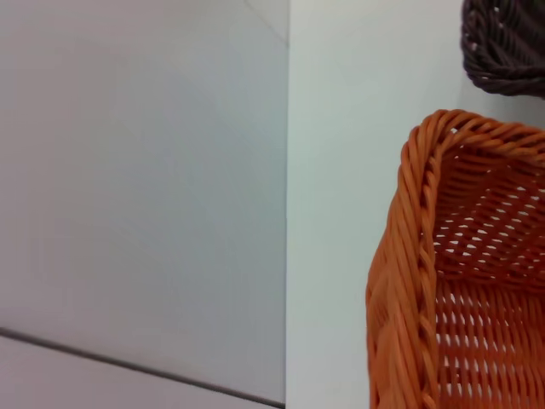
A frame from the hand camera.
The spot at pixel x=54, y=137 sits 32.7 cm from the camera.
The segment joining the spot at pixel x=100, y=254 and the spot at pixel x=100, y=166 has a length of 6.1 cm.
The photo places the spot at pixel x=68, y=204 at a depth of 31.9 cm.
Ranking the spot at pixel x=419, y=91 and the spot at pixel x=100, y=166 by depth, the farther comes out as the spot at pixel x=419, y=91.
